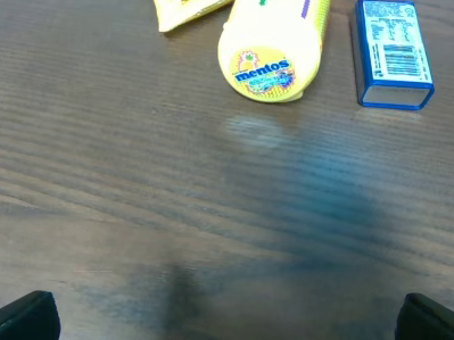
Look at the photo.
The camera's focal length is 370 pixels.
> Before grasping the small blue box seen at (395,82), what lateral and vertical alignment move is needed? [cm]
Move 9.8 centimeters to the right and 3.1 centimeters up.
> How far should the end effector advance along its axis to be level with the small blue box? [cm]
It's 14.4 centimeters.
